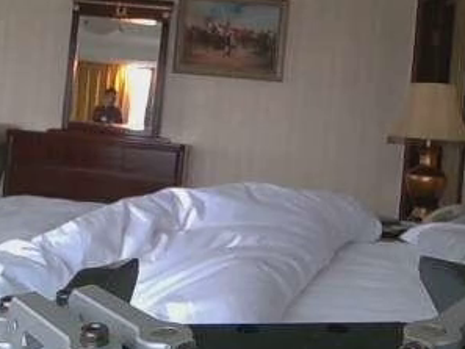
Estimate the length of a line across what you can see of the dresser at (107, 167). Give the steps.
Actual span ≈ 113.1 cm
Edges: (9, 159), (182, 173)
Apparent span = √((182 - 9)² + (173 - 159)²) = 174 px
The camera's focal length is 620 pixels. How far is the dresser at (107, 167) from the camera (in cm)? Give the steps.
Distance from the camera = focal length · actual span / apparent span = 620 · 113.1 / 174 = 403.0 cm
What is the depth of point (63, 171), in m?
4.002
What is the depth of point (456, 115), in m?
3.146
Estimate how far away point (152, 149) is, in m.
4.016
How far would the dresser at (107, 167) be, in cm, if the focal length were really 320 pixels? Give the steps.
Distance from the camera = focal length · actual span / apparent span = 320 · 113.1 / 174 = 208.0 cm
